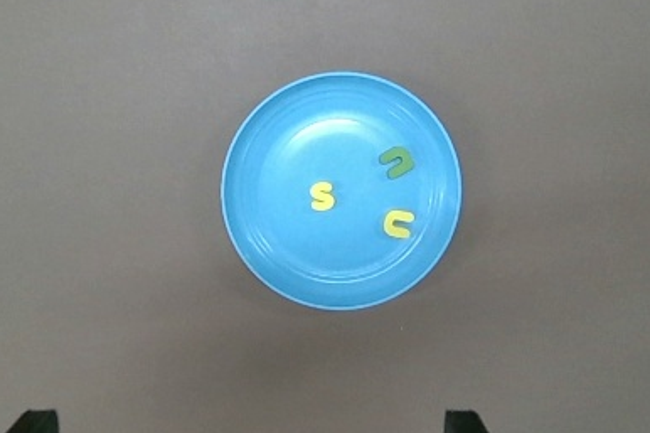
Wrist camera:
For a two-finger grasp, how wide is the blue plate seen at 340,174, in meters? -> Around 0.195 m
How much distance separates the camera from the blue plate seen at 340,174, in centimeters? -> Around 55.1 cm
